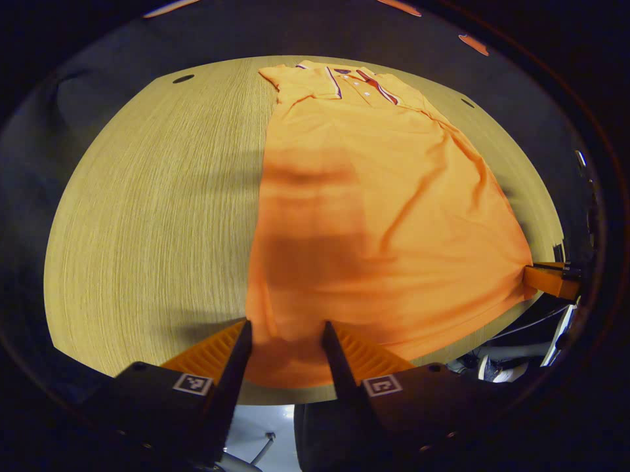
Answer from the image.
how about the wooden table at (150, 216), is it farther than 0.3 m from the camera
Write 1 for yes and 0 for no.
0
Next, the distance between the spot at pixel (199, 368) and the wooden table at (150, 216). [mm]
approximately 160 mm
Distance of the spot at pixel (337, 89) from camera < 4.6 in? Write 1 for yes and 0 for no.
0
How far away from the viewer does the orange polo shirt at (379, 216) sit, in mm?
approximately 178 mm
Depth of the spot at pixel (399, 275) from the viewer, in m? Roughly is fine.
approximately 0.16 m
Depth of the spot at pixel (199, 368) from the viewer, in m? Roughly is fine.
approximately 0.07 m
